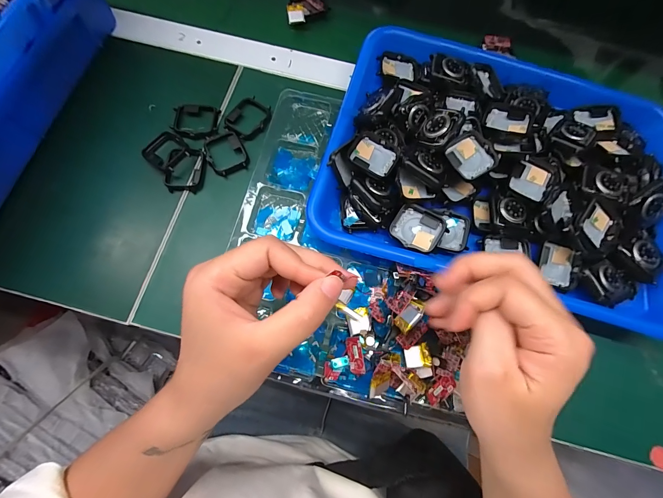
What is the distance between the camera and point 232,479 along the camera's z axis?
0.888ft

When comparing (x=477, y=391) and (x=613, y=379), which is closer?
(x=477, y=391)

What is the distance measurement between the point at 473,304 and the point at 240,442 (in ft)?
1.084

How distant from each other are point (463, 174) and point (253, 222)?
19.5 centimetres

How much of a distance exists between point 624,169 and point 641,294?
0.388ft

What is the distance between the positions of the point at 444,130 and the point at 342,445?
368 mm

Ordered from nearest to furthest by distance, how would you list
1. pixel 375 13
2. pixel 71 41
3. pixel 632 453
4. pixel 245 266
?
1. pixel 245 266
2. pixel 632 453
3. pixel 71 41
4. pixel 375 13

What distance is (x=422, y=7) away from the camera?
927mm

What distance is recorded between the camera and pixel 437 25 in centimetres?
93.9

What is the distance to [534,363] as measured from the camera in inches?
6.17

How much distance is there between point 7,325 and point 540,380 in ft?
5.114

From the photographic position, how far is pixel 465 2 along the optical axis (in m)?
0.884

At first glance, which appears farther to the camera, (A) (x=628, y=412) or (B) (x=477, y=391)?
(A) (x=628, y=412)

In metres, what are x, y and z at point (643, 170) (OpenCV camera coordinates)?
(0.282, -0.071, 0.284)

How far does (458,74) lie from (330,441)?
43.2 cm

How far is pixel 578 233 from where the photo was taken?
0.844 feet

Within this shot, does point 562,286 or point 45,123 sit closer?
point 562,286

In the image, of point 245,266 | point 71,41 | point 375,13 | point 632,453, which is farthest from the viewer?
point 375,13

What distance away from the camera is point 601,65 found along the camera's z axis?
0.774 metres

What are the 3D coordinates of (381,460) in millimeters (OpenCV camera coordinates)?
(55, 232, 345)

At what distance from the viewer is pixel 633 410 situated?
269 mm

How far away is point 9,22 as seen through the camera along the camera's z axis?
9.67 inches

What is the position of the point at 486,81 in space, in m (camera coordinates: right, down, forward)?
(0.161, -0.174, 0.326)
